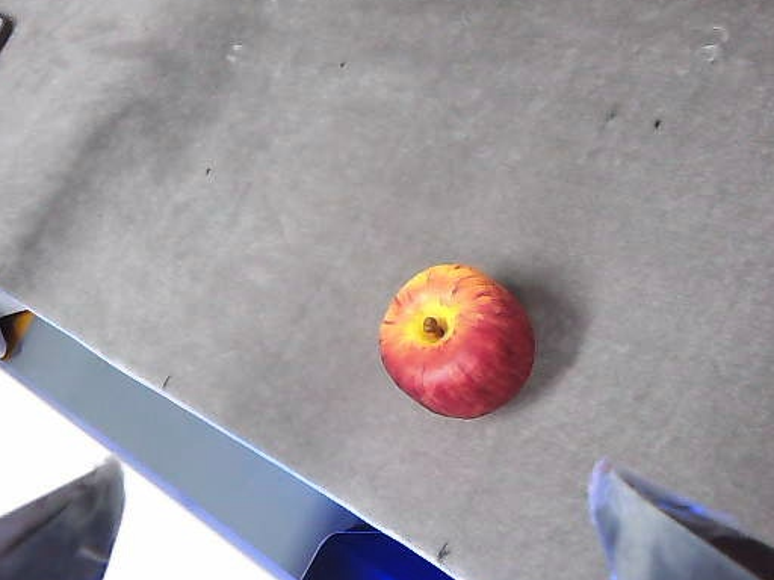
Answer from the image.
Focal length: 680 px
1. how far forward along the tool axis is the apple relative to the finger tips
The axial distance from the jaws to the apple is 16.6cm.
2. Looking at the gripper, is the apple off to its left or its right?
The side of the gripper that the apple is on is the right.
